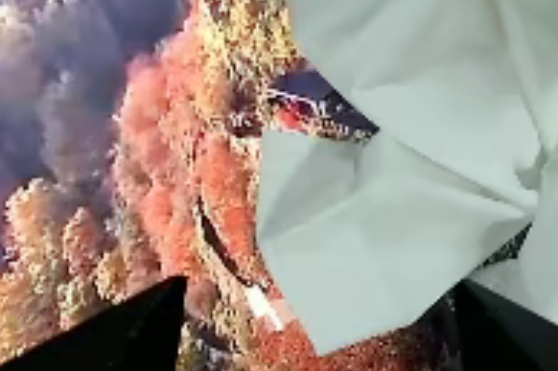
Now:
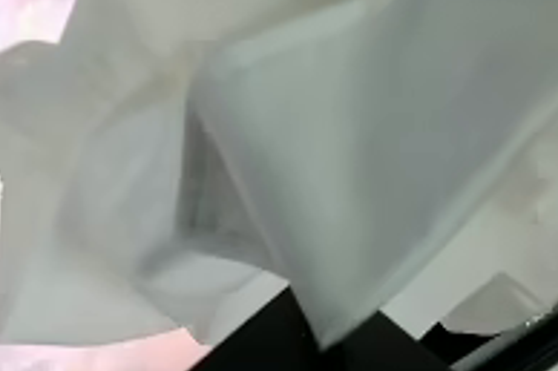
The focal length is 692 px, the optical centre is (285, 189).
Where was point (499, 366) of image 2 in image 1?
out of view
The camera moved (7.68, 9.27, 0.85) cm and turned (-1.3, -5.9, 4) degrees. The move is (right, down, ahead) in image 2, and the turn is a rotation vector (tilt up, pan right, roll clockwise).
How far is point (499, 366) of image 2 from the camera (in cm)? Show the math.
In image 1: out of view, so can't triangulate
Depth by eye ≈ 52.6 cm
